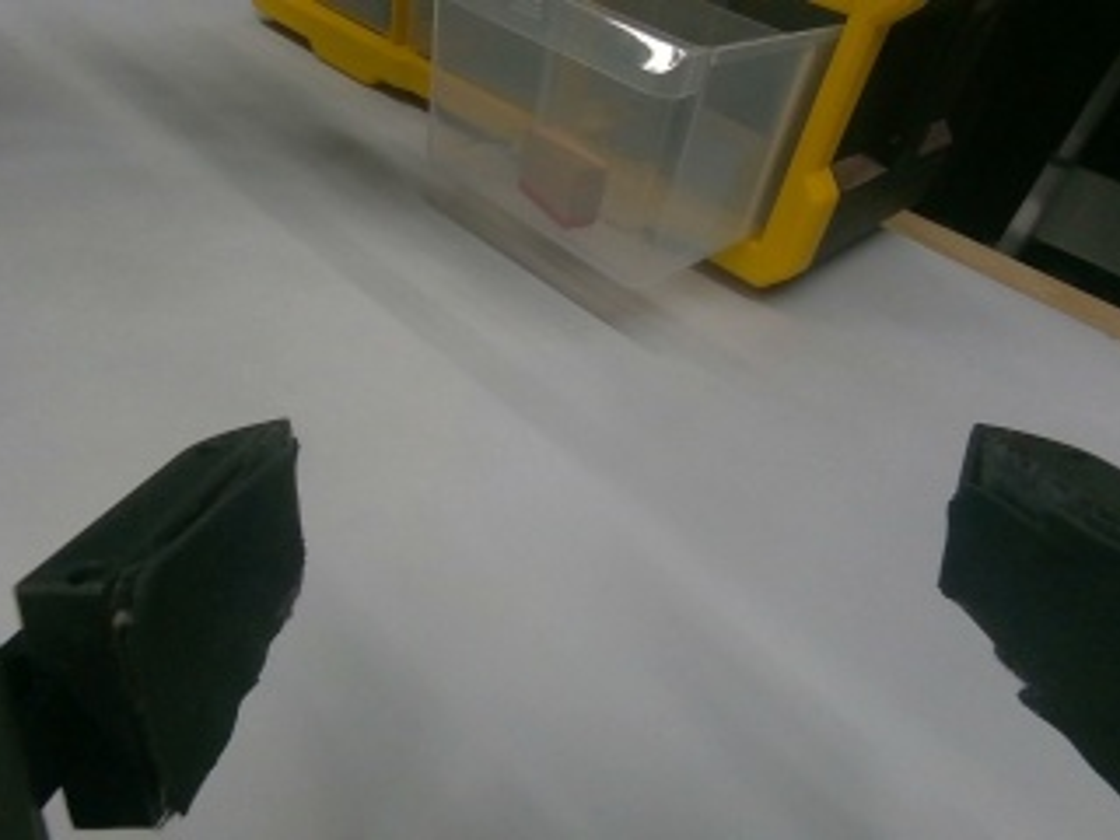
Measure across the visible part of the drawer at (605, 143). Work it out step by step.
Real span ~ 13.8 cm
Endpoints: (428, 143), (792, 143)
Span in pixels = 792 - 428 = 364 px
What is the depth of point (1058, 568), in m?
0.07
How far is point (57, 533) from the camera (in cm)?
17.4
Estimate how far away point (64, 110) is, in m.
0.34
